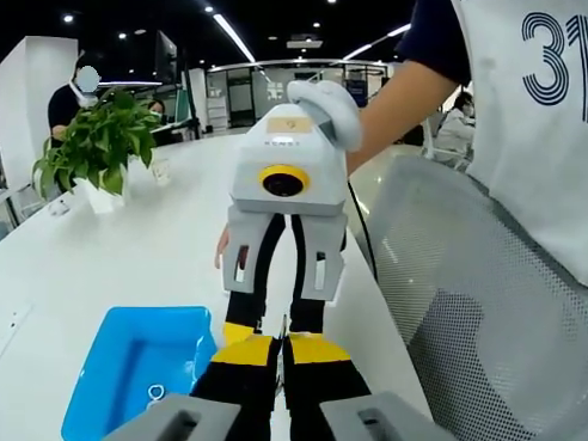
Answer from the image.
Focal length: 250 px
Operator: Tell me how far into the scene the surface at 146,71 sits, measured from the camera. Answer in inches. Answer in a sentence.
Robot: From where the picture was taken, the surface at 146,71 is about 161.1 inches away.
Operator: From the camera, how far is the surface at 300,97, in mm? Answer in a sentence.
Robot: In this image, the depth of the surface at 300,97 is roughly 151 millimeters.
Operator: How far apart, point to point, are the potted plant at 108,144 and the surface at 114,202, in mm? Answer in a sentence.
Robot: The segment joining the potted plant at 108,144 and the surface at 114,202 has a length of 222 millimeters.
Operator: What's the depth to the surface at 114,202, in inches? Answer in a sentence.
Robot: The range from the camera to the surface at 114,202 is 22.8 inches.
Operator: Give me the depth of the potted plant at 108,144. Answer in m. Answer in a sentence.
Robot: Looking through the camera, the potted plant at 108,144 is about 0.423 meters away.
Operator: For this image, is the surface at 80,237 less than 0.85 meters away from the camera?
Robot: yes
